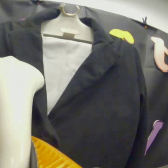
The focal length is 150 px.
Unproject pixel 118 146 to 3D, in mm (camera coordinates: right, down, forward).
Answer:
(75, 120, 240)

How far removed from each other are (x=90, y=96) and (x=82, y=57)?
0.093 m

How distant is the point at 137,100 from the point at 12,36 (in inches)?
11.43

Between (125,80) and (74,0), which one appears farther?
(74,0)

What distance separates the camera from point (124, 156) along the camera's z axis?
0.776ft

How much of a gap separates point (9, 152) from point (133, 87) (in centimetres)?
27.0

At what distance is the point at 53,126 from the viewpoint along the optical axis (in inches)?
8.93

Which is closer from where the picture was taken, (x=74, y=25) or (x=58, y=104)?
(x=58, y=104)

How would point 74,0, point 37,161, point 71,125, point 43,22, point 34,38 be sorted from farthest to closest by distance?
point 74,0
point 43,22
point 34,38
point 71,125
point 37,161

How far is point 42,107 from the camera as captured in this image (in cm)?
21.6

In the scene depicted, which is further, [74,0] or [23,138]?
[74,0]

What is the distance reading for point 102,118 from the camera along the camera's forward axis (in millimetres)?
251

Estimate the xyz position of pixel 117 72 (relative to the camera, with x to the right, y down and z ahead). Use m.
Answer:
(0.072, -0.025, 0.303)

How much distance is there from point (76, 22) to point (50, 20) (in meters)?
0.066

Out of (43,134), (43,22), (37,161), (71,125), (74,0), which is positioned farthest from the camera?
(74,0)

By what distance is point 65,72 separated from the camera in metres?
0.275

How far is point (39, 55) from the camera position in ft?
0.854

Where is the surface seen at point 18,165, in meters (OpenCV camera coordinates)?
(-0.041, 0.072, 0.088)

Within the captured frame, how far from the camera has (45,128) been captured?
20.5 cm

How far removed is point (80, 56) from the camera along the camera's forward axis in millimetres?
300

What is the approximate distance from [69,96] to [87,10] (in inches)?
35.96

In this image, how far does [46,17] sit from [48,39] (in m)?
0.089

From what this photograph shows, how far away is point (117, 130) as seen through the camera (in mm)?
250
